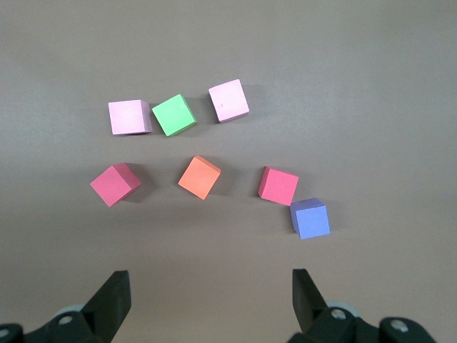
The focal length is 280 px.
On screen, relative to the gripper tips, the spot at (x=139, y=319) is lower.
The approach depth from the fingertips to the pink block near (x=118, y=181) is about 37.6 cm.
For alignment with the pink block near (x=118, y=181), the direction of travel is left.
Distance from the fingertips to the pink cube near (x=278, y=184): 38.4 cm.
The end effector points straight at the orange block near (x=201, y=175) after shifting 4.2 cm to the left and 1.2 cm up.
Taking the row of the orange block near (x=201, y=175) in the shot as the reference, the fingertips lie below it.
